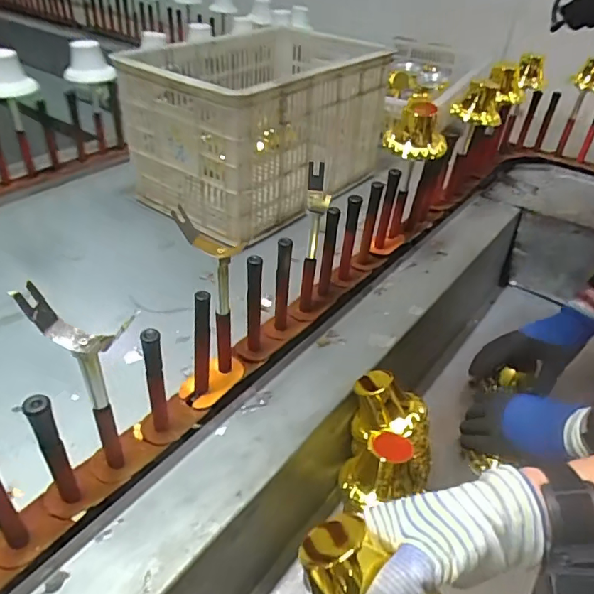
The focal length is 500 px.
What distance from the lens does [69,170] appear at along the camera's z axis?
104.7 centimetres

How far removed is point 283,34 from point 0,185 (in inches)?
24.49

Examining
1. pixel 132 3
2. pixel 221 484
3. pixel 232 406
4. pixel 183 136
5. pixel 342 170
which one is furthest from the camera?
pixel 132 3

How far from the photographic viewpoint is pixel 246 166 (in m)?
0.771

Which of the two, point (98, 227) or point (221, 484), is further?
point (98, 227)

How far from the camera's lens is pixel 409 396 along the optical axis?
2.116ft

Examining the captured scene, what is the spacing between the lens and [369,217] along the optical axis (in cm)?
75.8

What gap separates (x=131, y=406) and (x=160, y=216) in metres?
0.400

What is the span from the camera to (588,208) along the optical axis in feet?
3.502

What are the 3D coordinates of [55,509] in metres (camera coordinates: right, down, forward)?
(-0.223, 0.196, 0.468)

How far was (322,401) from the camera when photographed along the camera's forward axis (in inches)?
24.74

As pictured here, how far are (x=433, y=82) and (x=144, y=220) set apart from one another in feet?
2.949

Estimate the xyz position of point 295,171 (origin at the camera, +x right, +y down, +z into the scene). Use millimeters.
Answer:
(-3, -221, 889)

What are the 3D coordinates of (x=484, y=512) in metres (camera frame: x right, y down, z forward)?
(0.128, 0.147, 0.343)

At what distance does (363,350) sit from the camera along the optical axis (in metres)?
0.699

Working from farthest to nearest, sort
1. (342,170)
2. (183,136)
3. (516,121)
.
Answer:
(516,121) > (342,170) > (183,136)

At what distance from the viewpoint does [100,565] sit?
0.455 m

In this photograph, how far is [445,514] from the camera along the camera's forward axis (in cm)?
35.0

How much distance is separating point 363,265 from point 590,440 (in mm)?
387

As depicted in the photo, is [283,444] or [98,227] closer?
[283,444]

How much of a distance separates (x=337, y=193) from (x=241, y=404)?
60.4cm

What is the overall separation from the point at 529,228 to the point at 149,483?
2.890 ft

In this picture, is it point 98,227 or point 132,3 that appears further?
point 132,3
